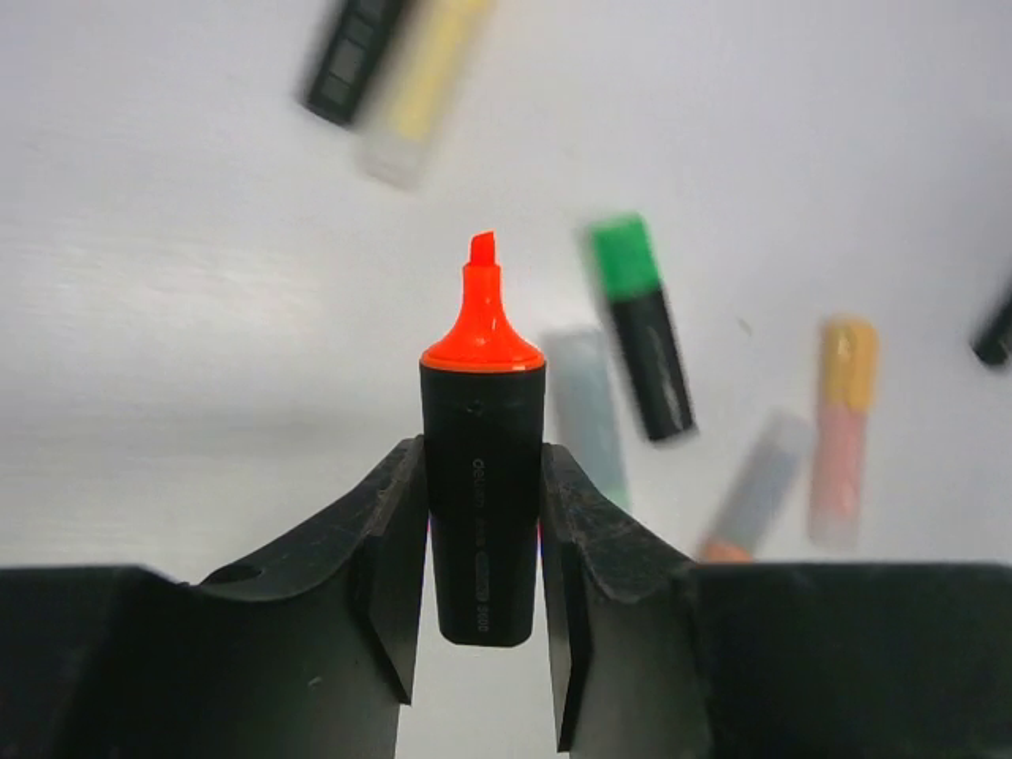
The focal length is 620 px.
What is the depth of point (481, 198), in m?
0.269
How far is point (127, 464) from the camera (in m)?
0.234
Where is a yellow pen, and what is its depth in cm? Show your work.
Location: (402, 130)
Endpoints: (394, 71), (450, 96)
Size in pixels = sqrt((450 - 394)^2 + (96 - 71)^2) = 61 px
Physical size: about 2.5 cm
Depth = focal length * physical size / size in pixels = 620 * 2.5 / 61 = 25.4 cm
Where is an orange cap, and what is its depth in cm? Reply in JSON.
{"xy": [483, 343], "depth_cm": 12.7}
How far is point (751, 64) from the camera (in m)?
0.304
